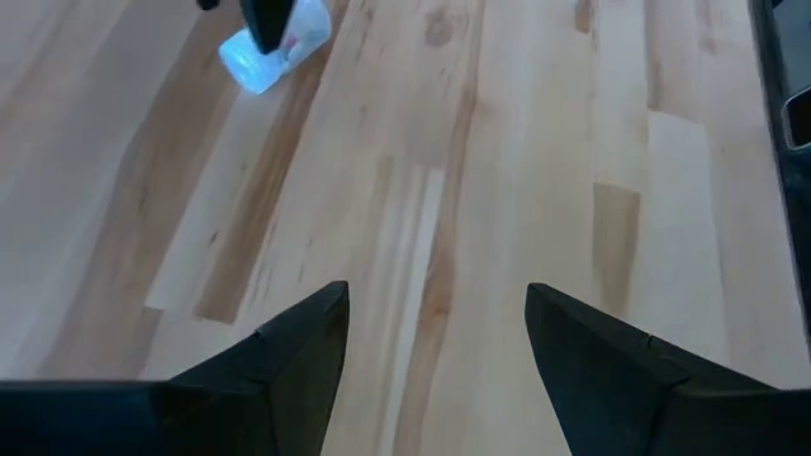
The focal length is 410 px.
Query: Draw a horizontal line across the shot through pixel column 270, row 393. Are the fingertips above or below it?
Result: Above.
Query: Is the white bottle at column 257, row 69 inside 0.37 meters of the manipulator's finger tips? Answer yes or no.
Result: Yes.
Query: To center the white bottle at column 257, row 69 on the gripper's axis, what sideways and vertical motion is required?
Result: 0.095 meters to the left and 0.063 meters up.
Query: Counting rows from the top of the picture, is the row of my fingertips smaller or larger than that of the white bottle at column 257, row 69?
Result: Larger.
